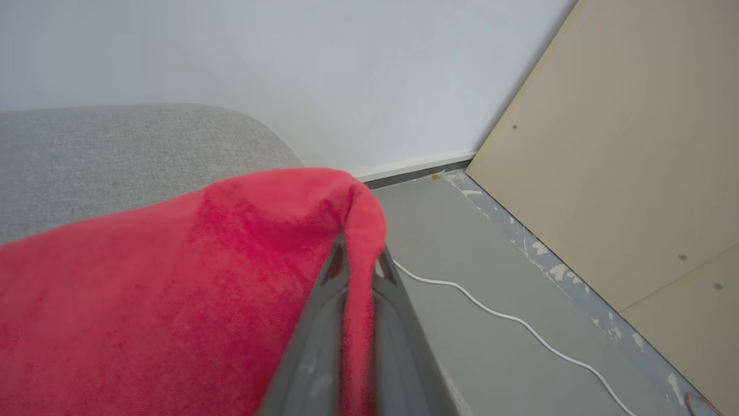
Which one is farther, camera-wise: the spot at pixel (595, 229) or the spot at pixel (651, 75)? Answer in a sentence.
Answer: Out of the spot at pixel (595, 229) and the spot at pixel (651, 75), the one further from the camera is the spot at pixel (595, 229).
Which one is farther, camera-wise: the spot at pixel (272, 11) or the spot at pixel (648, 56)? Answer in a sentence.
Answer: Out of the spot at pixel (272, 11) and the spot at pixel (648, 56), the one further from the camera is the spot at pixel (648, 56).
Which one is farther, camera-wise: the spot at pixel (316, 148) or the spot at pixel (614, 139)? Answer in a sentence.
Answer: Out of the spot at pixel (316, 148) and the spot at pixel (614, 139), the one further from the camera is the spot at pixel (614, 139).
Looking at this photo, what's the depth of the pale wooden panel at (630, 144)? Answer in a sentence.
Answer: In this image, the depth of the pale wooden panel at (630, 144) is roughly 61.7 cm.
What's the depth of the spot at pixel (332, 153) in this frame? Answer in a sentence.
Answer: The camera is separated from the spot at pixel (332, 153) by 56.4 cm.
Compute the norm of the vector from the spot at pixel (332, 153) to the pale wooden panel at (630, 144). Reply in plain English.
Answer: Straight-line distance, the spot at pixel (332, 153) to the pale wooden panel at (630, 144): 63.0 cm.
